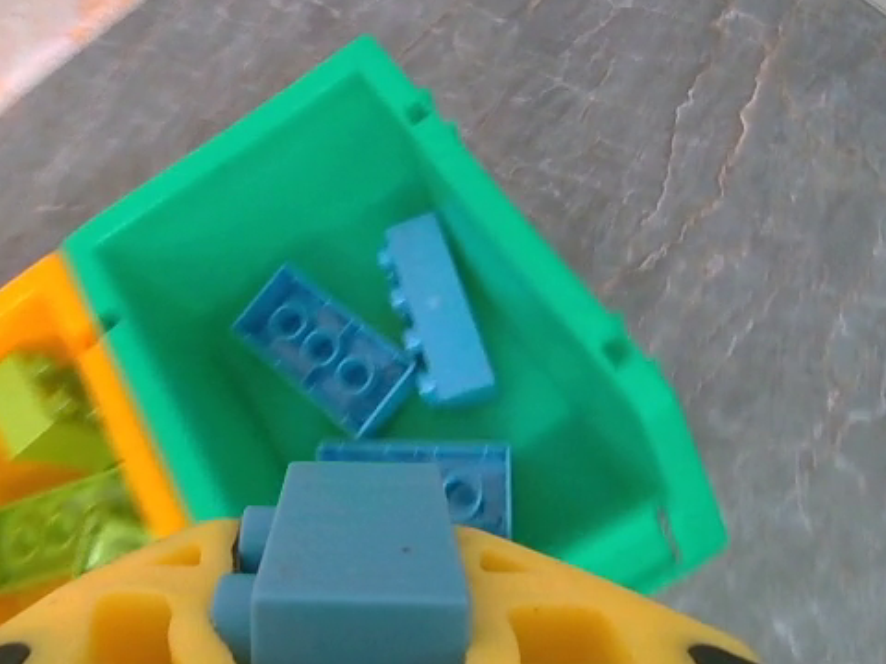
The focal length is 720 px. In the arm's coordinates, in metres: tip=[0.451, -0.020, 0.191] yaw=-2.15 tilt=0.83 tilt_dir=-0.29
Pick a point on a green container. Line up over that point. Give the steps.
Green container: pixel (200, 318)
Where the gripper would land: (501, 550)
Offset right in the image: about -0.110 m
Offset up in the image: about 0.087 m
Image right, in the arm's axes = (cos(yaw), sin(yaw)) = (cos(-2.15), sin(-2.15)) = (-0.547, -0.837)
Image up, in the arm's axes = (-sin(yaw), cos(yaw)) = (0.837, -0.547)
Move = offset right * image right + offset up * image up = -0.110 * (-0.547, -0.837) + 0.087 * (0.837, -0.547) = (0.133, 0.044) m
Target = tip + move = (0.451, -0.020) + (0.133, 0.044) = (0.584, 0.024) m
Distance to move = sqrt(0.133^2 + 0.044^2) = 0.140 m
Lined up already (within 0.02 m)? 0.140 >= 0.02, so no
